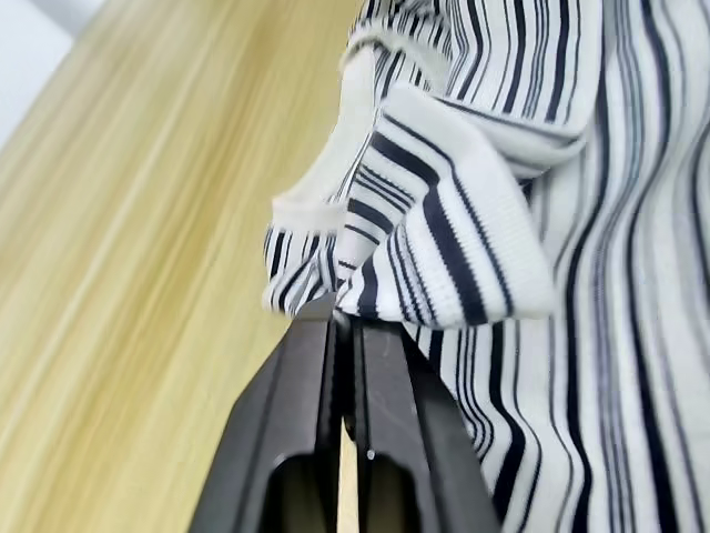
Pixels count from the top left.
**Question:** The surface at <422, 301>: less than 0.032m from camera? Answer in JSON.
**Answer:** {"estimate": false}

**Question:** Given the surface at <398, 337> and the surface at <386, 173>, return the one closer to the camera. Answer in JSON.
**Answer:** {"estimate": "surface at <398, 337>"}

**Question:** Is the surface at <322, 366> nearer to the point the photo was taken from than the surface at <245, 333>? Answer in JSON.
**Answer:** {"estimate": true}

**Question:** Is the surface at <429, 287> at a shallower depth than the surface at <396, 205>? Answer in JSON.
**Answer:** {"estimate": true}

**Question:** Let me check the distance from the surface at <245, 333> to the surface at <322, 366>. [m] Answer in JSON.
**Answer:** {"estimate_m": 0.151}

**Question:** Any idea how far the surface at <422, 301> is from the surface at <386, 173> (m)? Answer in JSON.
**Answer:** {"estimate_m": 0.041}

